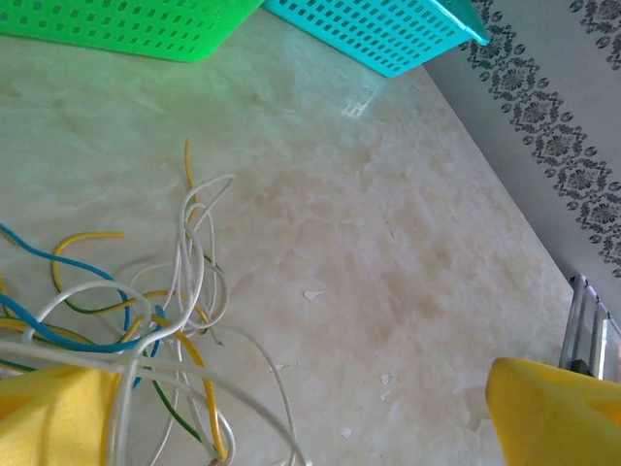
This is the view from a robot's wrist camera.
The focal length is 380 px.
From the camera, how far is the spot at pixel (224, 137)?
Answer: 0.247 meters.
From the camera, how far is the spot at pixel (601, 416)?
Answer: 0.065 meters.
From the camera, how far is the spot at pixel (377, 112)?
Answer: 0.400 meters.
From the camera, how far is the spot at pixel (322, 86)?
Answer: 0.353 meters.
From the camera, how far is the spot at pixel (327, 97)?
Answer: 0.350 meters.
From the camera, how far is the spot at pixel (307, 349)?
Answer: 0.214 meters.
